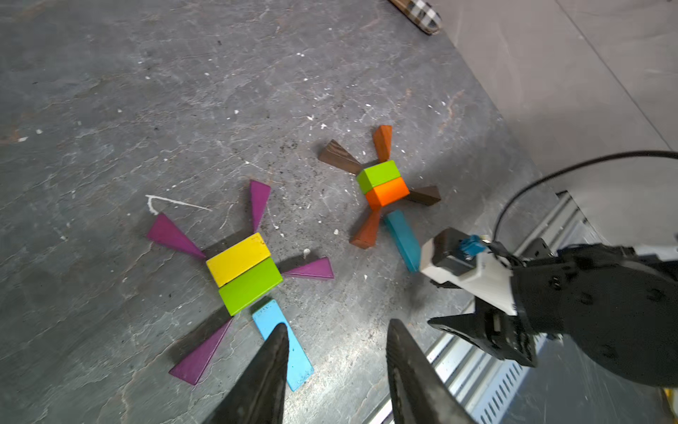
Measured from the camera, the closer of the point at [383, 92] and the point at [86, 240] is the point at [86, 240].
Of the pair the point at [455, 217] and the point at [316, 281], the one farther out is the point at [455, 217].
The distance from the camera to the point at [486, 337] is 22.6 cm.
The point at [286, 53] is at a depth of 41.5 cm.
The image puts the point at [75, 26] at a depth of 30.1 cm.
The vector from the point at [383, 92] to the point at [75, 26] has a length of 46.0 cm.
